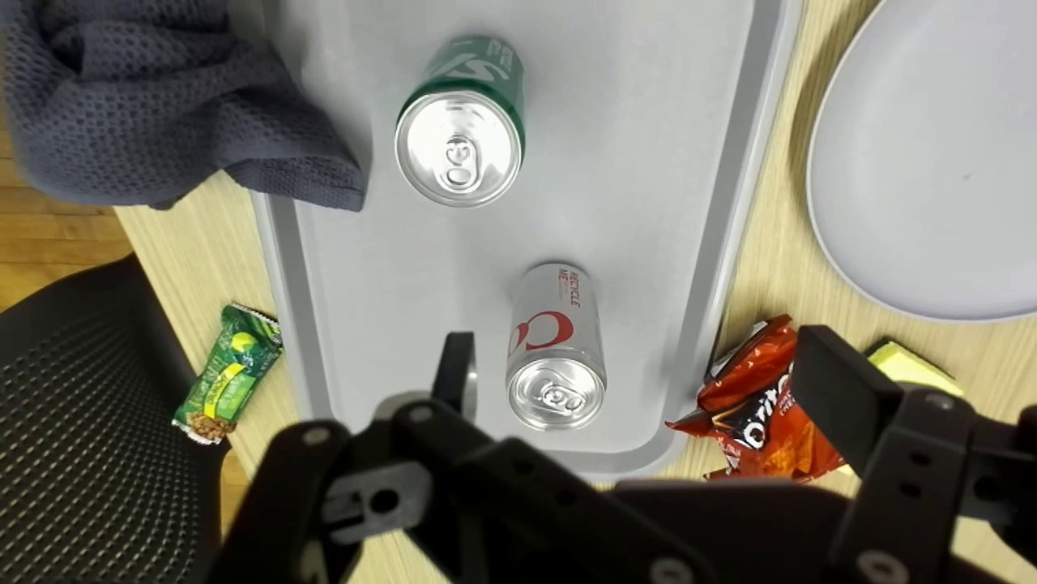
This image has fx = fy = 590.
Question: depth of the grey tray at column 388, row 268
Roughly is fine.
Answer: 16 in

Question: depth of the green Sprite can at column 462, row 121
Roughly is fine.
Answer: 10 in

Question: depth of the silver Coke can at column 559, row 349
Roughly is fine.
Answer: 12 in

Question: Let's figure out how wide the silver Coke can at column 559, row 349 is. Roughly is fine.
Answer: 2 in

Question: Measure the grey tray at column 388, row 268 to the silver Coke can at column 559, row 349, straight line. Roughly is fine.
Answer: 6 in

